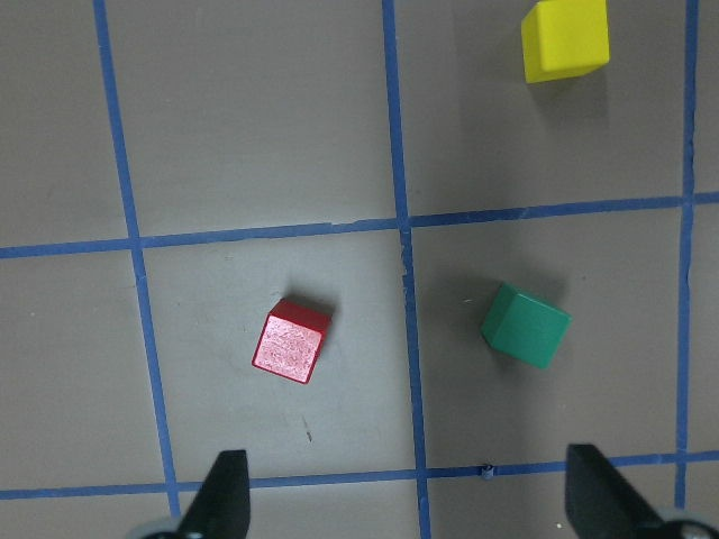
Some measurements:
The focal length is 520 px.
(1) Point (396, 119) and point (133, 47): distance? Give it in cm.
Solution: about 21 cm
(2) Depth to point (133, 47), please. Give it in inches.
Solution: about 16 in
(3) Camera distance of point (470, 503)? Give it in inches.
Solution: about 19 in
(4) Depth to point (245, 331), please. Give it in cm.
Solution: about 45 cm
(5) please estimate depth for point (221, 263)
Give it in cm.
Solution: about 43 cm
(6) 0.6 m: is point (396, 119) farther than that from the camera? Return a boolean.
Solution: false
